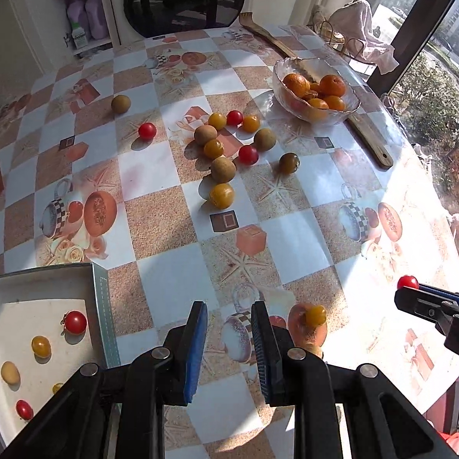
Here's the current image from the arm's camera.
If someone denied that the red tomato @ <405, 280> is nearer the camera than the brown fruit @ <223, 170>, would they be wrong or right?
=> Wrong.
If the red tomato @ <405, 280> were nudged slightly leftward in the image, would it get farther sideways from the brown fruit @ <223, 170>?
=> No.
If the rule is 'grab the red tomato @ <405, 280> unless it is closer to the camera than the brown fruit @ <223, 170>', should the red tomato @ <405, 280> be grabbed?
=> No.
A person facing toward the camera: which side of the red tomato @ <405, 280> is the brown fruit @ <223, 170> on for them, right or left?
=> Right.
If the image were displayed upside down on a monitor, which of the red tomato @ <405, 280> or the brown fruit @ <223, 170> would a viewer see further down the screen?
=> The brown fruit.
